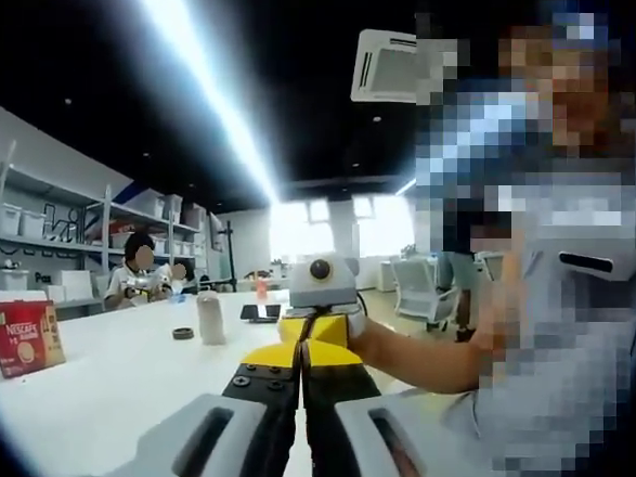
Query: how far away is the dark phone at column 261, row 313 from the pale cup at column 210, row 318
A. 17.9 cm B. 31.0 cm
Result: B
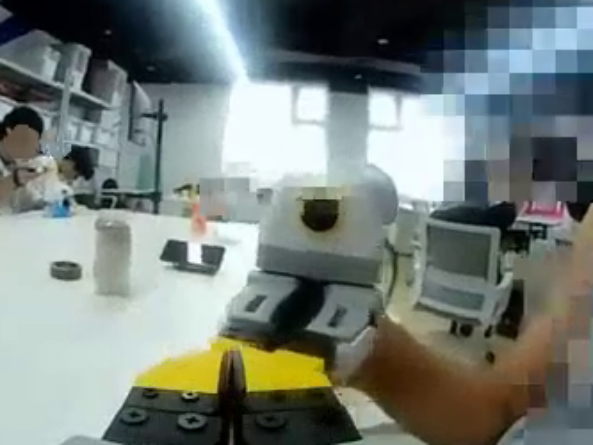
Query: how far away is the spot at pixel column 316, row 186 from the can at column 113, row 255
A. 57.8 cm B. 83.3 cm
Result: A
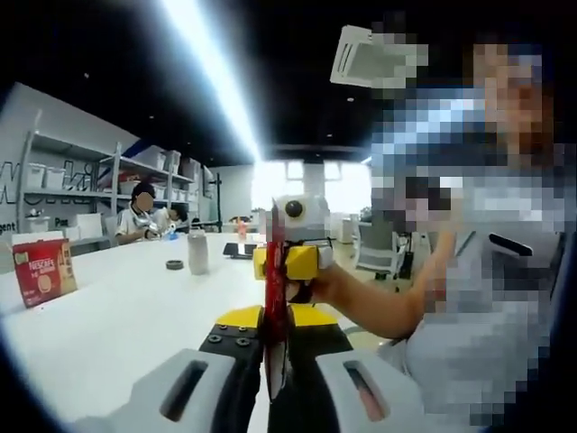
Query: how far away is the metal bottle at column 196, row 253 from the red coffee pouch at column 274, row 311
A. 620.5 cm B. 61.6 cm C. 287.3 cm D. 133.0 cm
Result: B
